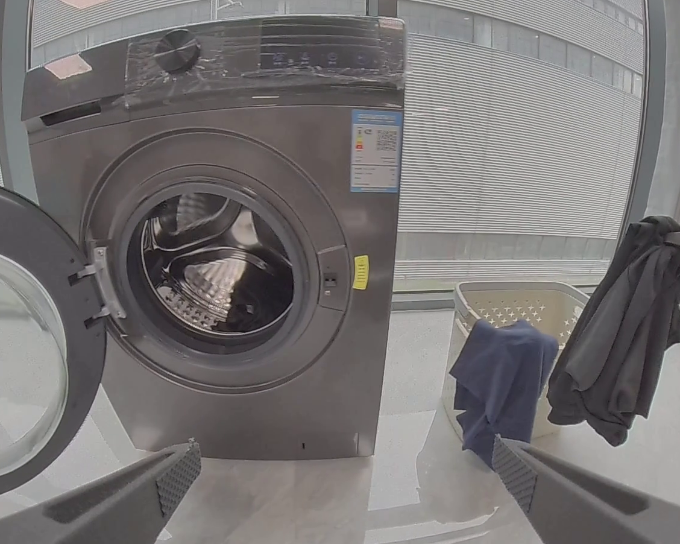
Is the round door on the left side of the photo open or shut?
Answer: It is open
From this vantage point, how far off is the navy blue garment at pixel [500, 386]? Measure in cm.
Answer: 51.5 cm.
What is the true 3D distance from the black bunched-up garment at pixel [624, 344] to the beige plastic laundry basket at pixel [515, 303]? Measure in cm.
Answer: 49.4 cm.
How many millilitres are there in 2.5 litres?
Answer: There are 2500 millilitres in 2.5 litres.
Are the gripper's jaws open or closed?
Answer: They are open
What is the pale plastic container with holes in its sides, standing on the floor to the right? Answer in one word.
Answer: Basket
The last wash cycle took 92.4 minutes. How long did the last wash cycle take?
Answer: The last wash cycle took 92.4 minutes.
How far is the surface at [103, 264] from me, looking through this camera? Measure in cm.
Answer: 43.9 cm.
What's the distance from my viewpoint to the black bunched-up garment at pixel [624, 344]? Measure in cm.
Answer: 30.0 cm.
